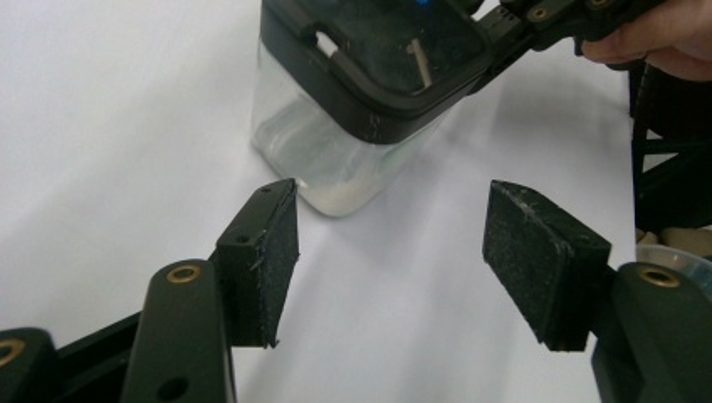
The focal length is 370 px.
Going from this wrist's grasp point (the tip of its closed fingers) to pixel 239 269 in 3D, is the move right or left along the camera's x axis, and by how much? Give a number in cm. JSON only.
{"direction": "left", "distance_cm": 3.3}

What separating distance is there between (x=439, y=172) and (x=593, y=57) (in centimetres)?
9.8

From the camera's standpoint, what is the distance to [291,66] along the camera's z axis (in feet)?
0.426

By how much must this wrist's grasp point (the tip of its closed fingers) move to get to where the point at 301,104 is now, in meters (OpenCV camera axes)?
(-0.031, -0.040, 0.032)

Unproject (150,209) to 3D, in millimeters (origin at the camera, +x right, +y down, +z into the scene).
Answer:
(-92, 3, 162)

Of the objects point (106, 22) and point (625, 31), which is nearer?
point (625, 31)

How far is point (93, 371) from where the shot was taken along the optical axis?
6.0cm

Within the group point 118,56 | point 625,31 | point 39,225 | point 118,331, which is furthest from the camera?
point 118,56

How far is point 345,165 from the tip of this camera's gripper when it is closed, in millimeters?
51

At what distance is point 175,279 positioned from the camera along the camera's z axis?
6.8 cm

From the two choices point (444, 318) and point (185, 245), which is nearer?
point (185, 245)

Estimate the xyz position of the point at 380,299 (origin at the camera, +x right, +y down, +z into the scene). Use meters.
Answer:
(0.012, 0.047, 0.176)

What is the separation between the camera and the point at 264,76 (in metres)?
0.143

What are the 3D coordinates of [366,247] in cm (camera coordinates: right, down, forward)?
(0.5, 2.3, 18.6)

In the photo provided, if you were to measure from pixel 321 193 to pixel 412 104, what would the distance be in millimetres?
72

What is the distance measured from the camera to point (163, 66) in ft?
0.647

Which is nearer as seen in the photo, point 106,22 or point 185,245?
point 185,245

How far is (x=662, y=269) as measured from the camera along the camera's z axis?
0.223ft

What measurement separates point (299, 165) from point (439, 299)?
0.097 m

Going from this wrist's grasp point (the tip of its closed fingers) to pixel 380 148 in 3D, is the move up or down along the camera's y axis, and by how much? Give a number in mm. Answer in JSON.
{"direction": "up", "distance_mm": 23}

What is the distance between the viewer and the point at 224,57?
0.697ft

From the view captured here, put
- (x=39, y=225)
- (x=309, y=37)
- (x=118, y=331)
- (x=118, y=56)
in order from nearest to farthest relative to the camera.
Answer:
(x=118, y=331) < (x=309, y=37) < (x=39, y=225) < (x=118, y=56)

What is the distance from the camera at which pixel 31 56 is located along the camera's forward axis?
6.98 inches

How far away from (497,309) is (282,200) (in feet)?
0.493

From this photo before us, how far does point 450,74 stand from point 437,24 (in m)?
0.025

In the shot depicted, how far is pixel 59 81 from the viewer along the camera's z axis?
0.577 ft

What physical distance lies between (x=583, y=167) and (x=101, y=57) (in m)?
0.313
